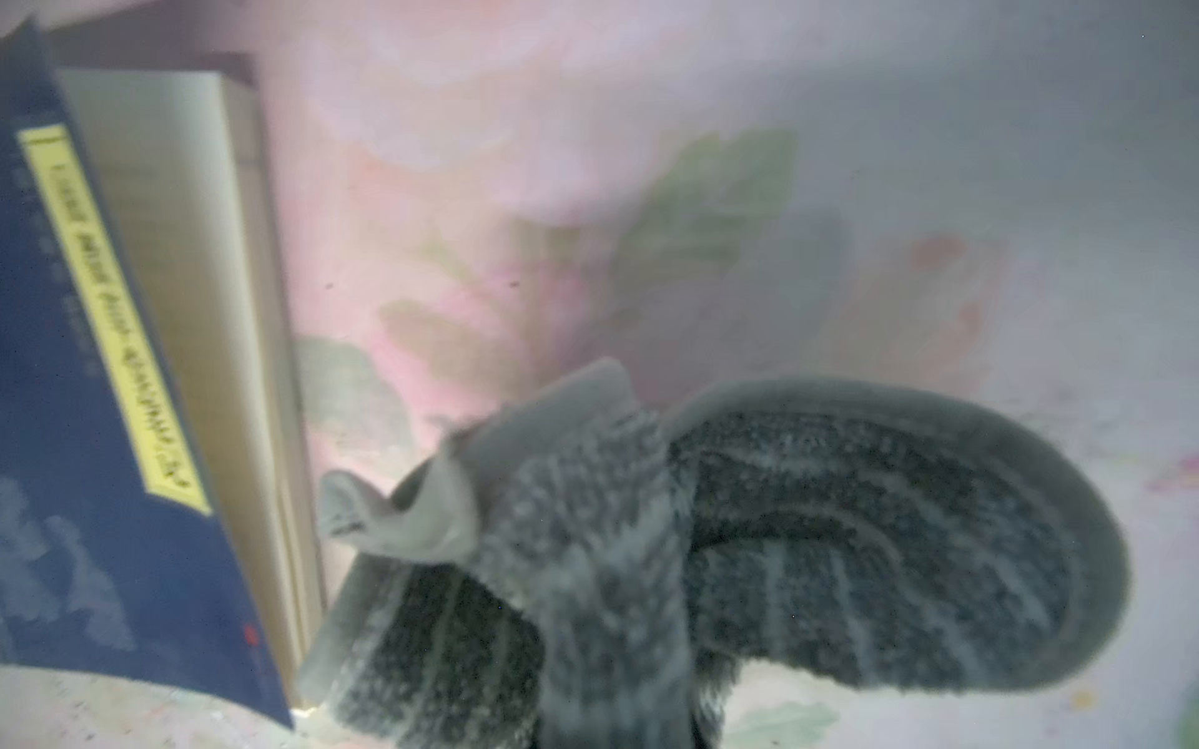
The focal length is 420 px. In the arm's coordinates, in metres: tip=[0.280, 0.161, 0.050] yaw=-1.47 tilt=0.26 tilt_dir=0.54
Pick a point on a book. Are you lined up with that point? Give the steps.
Book: pixel (160, 573)
Where the gripper would land: (628, 525)
Error right in the picture ~ -0.145 m
Error up in the picture ~ -0.013 m
Picture right, in the arm's axes = (cos(yaw), sin(yaw)) = (cos(-1.47), sin(-1.47)) = (0.101, -0.995)
Picture up, in the arm's axes = (-sin(yaw), cos(yaw)) = (0.995, 0.101)
Move = error right * picture right + error up * picture up = -0.145 * (0.101, -0.995) + (-0.013) * (0.995, 0.101) = (-0.028, 0.143) m
Goal = tip + move = (0.280, 0.161) + (-0.028, 0.143) = (0.252, 0.304) m
Length of the move = sqrt((-0.028)**2 + 0.143**2) = 0.146 m
Lined up (within 0.02 m)? 0.146 >= 0.02, so no
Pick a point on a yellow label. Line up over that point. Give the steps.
Yellow label: pixel (135, 376)
Where the gripper would land: (628, 525)
Error right in the picture ~ -0.125 m
Error up in the picture ~ 0.048 m
Picture right, in the arm's axes = (cos(yaw), sin(yaw)) = (cos(-1.47), sin(-1.47)) = (0.101, -0.995)
Picture up, in the arm's axes = (-sin(yaw), cos(yaw)) = (0.995, 0.101)
Move = error right * picture right + error up * picture up = -0.125 * (0.101, -0.995) + 0.048 * (0.995, 0.101) = (0.035, 0.129) m
Goal = tip + move = (0.280, 0.161) + (0.035, 0.129) = (0.315, 0.290) m
Length of the move = sqrt(0.035**2 + 0.129**2) = 0.134 m
Already lined up (within 0.02 m)? 0.134 >= 0.02, so no
